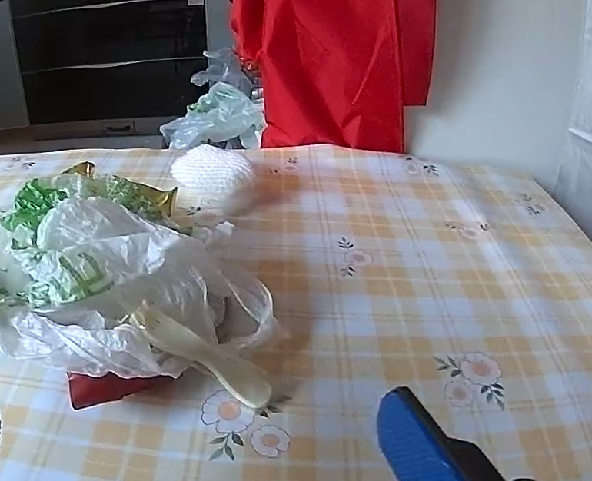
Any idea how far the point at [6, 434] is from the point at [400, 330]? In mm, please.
around 332 millimetres
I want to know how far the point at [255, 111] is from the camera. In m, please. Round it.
around 1.30 metres
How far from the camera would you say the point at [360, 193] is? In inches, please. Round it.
around 25 inches
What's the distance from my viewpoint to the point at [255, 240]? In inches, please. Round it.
around 20 inches
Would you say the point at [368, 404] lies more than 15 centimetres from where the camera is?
yes
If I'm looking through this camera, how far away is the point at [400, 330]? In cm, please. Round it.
around 41 centimetres
